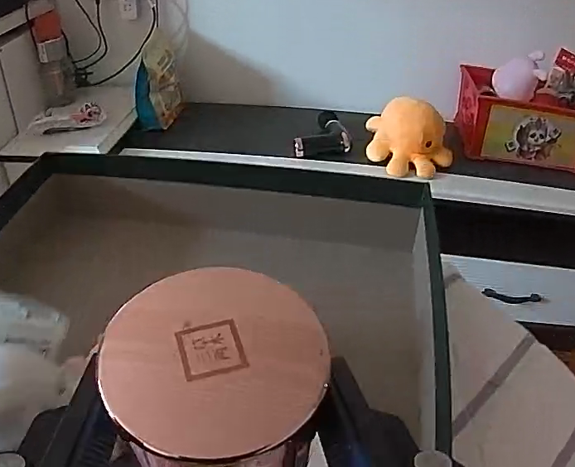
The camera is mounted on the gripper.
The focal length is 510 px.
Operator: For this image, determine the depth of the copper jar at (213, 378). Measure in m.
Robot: 0.092 m
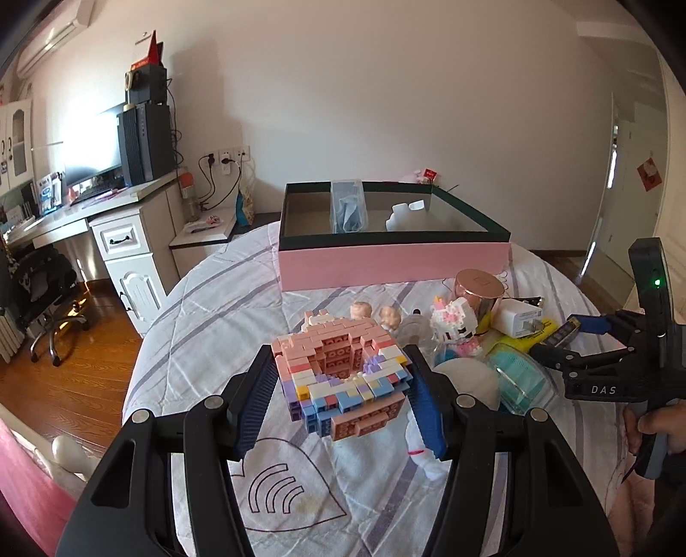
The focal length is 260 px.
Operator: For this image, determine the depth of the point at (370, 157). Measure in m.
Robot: 1.327 m
